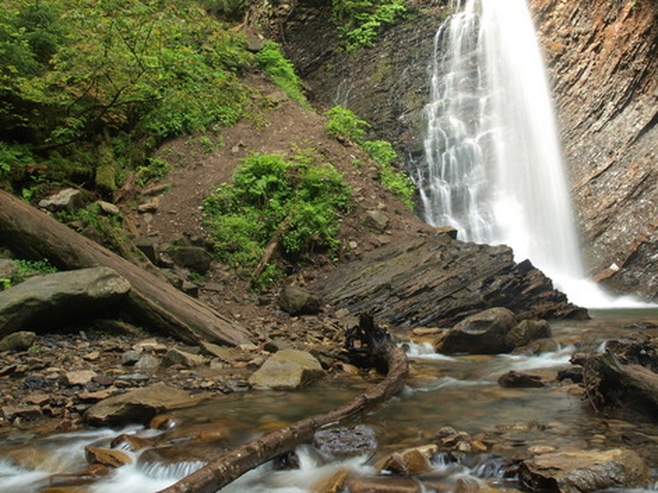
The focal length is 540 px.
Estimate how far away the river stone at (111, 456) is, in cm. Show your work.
Edge pixels: (85, 454), (132, 461)
Actual span ≈ 35.6 cm
Span in pixels = √((132 - 85)² + (461 - 454)²) = 48 px
Depth = focal length × actual span / span in pixels = 540 × 35.6 / 48 = 400.5 cm
